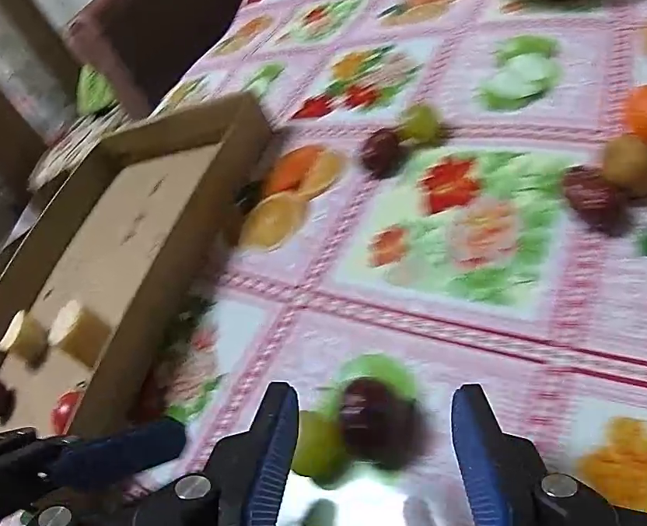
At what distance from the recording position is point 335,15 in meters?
0.456

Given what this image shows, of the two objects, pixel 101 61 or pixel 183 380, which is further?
pixel 101 61

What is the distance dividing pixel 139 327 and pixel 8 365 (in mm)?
187

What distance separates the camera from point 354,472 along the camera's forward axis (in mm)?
160

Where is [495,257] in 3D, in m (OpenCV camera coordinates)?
(0.072, -0.003, 0.191)

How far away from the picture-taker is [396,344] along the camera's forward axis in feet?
0.615

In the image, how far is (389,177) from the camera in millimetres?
255

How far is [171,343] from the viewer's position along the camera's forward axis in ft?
0.820

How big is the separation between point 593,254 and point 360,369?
0.105 meters

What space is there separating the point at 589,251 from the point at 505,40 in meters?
0.194

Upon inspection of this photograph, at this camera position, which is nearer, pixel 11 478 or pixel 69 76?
pixel 11 478

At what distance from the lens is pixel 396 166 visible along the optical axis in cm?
25.8

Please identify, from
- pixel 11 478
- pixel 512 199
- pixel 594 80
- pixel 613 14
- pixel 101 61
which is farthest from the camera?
pixel 101 61

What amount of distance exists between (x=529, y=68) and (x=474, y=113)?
2.08 inches

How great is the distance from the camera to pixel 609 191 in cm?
16.4

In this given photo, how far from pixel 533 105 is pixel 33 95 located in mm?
3478

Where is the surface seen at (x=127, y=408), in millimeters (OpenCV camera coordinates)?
(-103, 74, 226)

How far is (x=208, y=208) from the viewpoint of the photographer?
0.282 metres

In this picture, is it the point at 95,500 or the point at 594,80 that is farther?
the point at 594,80

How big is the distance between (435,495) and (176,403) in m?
0.136

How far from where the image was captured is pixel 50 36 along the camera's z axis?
8.979 feet

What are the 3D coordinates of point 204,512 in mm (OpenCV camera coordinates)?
(-22, 43, 74)

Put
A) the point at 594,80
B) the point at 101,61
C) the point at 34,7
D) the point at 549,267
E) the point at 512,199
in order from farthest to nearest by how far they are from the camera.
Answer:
1. the point at 34,7
2. the point at 101,61
3. the point at 594,80
4. the point at 512,199
5. the point at 549,267
